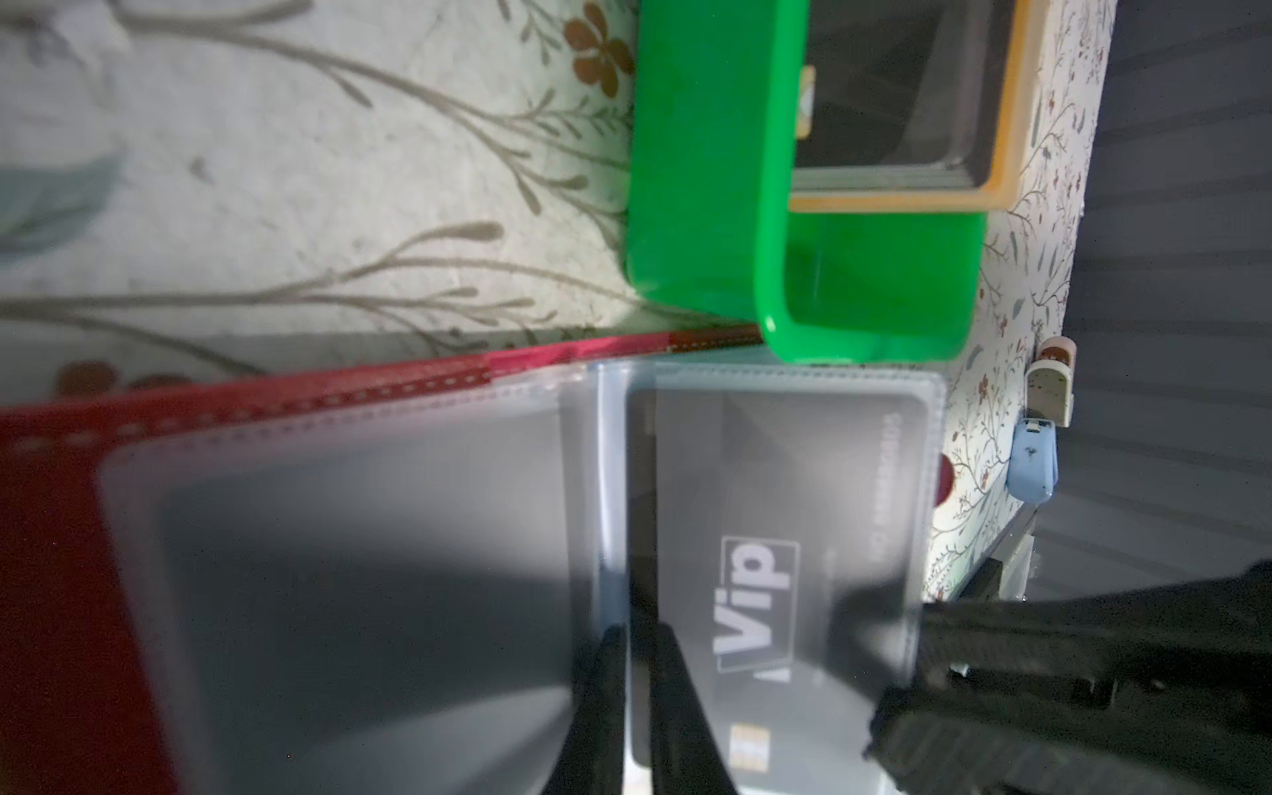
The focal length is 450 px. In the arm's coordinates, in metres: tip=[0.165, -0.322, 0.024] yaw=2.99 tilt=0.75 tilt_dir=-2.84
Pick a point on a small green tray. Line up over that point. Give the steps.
Small green tray: at (885, 293)
Where the gripper would land: (598, 627)
Error right in the image ≈ 0.083 m
Error up in the image ≈ 0.072 m
Image right, in the arm's axes = (cos(yaw), sin(yaw)) = (cos(2.99), sin(2.99)) = (-0.989, 0.151)
Image up, in the arm's axes = (-sin(yaw), cos(yaw)) = (-0.151, -0.989)
Move = error right × image right + error up × image up = 0.083 × (-0.989, 0.151) + 0.072 × (-0.151, -0.989) = (-0.093, -0.059) m
Goal = tip + move = (0.165, -0.322) + (-0.093, -0.059) = (0.072, -0.381) m
Distance to move = √((-0.093)² + (-0.059)²) = 0.110 m
Lined up already (within 0.02 m)? 0.110 ≥ 0.02, so no
